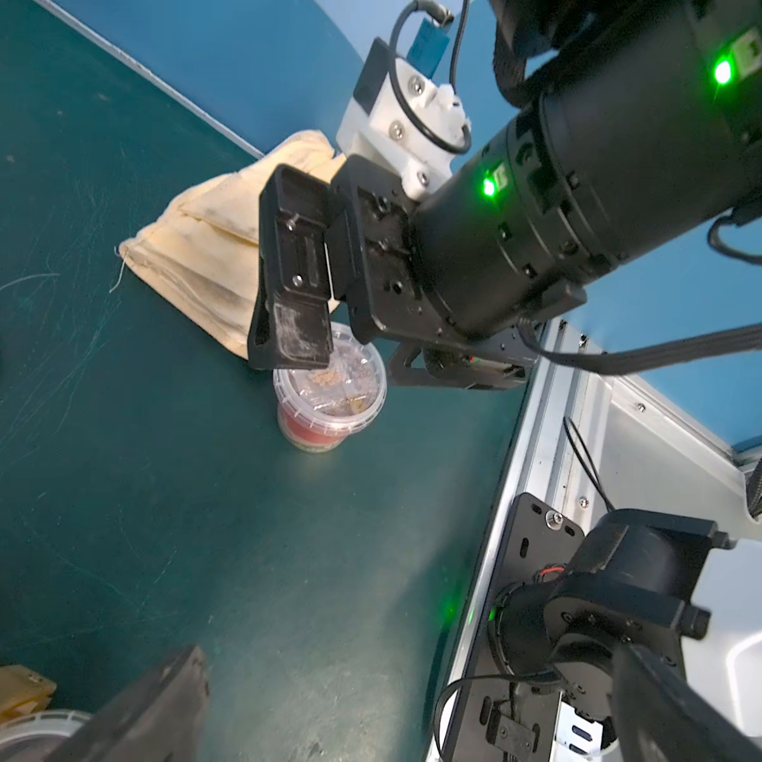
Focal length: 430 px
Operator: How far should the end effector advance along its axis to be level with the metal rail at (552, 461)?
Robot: 257 mm
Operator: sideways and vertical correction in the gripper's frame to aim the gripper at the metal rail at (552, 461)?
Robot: right by 129 mm, down by 119 mm
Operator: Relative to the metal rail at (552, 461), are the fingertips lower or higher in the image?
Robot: lower
